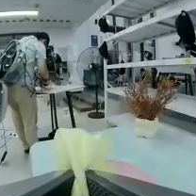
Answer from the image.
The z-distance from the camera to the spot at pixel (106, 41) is 208.8 centimeters.
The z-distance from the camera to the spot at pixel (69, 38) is 468.7 centimeters.
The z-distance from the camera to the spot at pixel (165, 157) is 43.0 centimeters.
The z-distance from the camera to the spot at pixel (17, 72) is 113.9 centimeters.
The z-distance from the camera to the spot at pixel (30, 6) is 306.8 centimeters.
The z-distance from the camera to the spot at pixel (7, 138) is 190.0 centimeters.
